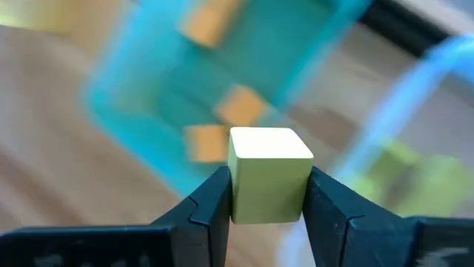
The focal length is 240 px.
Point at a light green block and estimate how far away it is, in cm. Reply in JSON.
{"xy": [270, 156], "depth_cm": 8.3}
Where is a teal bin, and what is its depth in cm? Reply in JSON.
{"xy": [164, 80], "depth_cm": 23.8}
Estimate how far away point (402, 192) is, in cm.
20.0
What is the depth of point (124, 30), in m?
0.24
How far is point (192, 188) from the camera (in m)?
0.24
